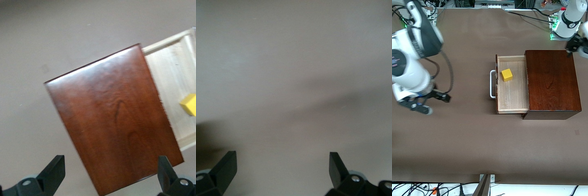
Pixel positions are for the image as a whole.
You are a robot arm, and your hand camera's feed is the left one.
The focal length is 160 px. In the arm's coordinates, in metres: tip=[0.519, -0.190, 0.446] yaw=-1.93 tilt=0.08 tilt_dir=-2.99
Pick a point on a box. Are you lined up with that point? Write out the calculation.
Box: pixel (116, 123)
Where the gripper would land: (114, 109)
Offset right in the image ≈ 0.004 m
Offset up in the image ≈ -0.036 m
Image right, in the arm's axes = (cos(yaw), sin(yaw)) = (cos(-1.93), sin(-1.93)) = (-0.352, -0.936)
Image up, in the arm's axes = (-sin(yaw), cos(yaw)) = (0.936, -0.352)
Move = offset right × image right + offset up × image up = 0.004 × (-0.352, -0.936) + (-0.036) × (0.936, -0.352) = (-0.035, 0.009) m
New position = tip + move = (0.519, -0.190) + (-0.035, 0.009) = (0.484, -0.181) m
Distance to move = √((-0.035)² + 0.009²) = 0.036 m
Lined up (within 0.02 m)? 0.036 ≥ 0.02, so no
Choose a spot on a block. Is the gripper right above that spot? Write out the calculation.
Block: pixel (193, 104)
Where the gripper would land: (114, 109)
Offset right in the image ≈ 0.233 m
Offset up in the image ≈ -0.002 m
Image right, in the arm's axes = (cos(yaw), sin(yaw)) = (cos(-1.93), sin(-1.93)) = (-0.352, -0.936)
Image up, in the arm's axes = (-sin(yaw), cos(yaw)) = (0.936, -0.352)
Move = offset right × image right + offset up × image up = 0.233 × (-0.352, -0.936) + (-0.002) × (0.936, -0.352) = (-0.084, -0.217) m
New position = tip + move = (0.519, -0.190) + (-0.084, -0.217) = (0.435, -0.407) m
Distance to move = √((-0.084)² + (-0.217)²) = 0.233 m
Lined up (within 0.02 m)? 0.233 ≥ 0.02, so no
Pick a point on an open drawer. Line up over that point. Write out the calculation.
Open drawer: pixel (185, 82)
Where the gripper would land: (114, 109)
Offset right in the image ≈ 0.227 m
Offset up in the image ≈ 0.061 m
Image right, in the arm's axes = (cos(yaw), sin(yaw)) = (cos(-1.93), sin(-1.93)) = (-0.352, -0.936)
Image up, in the arm's axes = (-sin(yaw), cos(yaw)) = (0.936, -0.352)
Move = offset right × image right + offset up × image up = 0.227 × (-0.352, -0.936) + 0.061 × (0.936, -0.352) = (-0.023, -0.234) m
New position = tip + move = (0.519, -0.190) + (-0.023, -0.234) = (0.496, -0.424) m
Distance to move = √((-0.023)² + (-0.234)²) = 0.235 m
Lined up before moving (within 0.02 m)? 0.235 ≥ 0.02, so no
